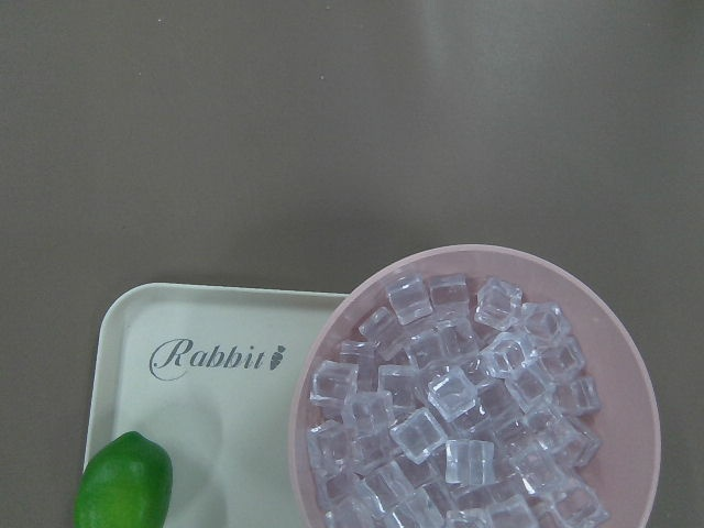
Checking: how far is point (604, 316) from my camera right now?
Approx. 28.3 cm.
what is distance of point (626, 340) to the camera
Approx. 27.9 cm.
Say the depth of point (488, 472).
Approx. 29.5 cm.
Going by depth from the camera, is point (320, 358) the nearer one relative to point (2, 32)? (yes/no)
Yes.
Estimate, in the real 3D scene, the distance from point (604, 316) to point (2, 32).
Approx. 43.7 cm.
How far away from the viewer does point (48, 288) sit?
Approx. 33.7 cm.
Depth estimate for point (356, 67), please.
Approx. 39.1 cm.
